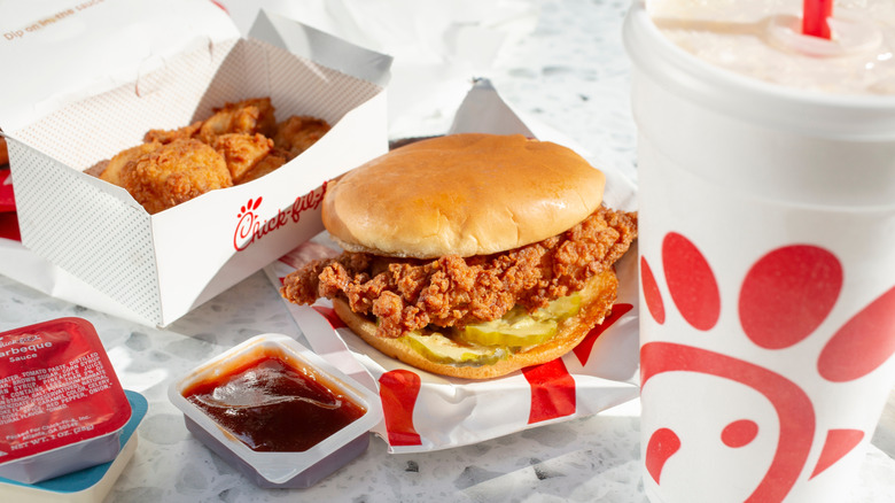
From the image, the width of the barbecue sauce container at (x=277, y=412) is estimated at 5.2 cm.
The barbecue sauce container at (x=277, y=412) has a depth from the camera of 46.3 cm.
If the fried chicken fillet at (x=469, y=252) and the top bun at (x=460, y=196) were placed side by side, the bigger would be the fried chicken fillet.
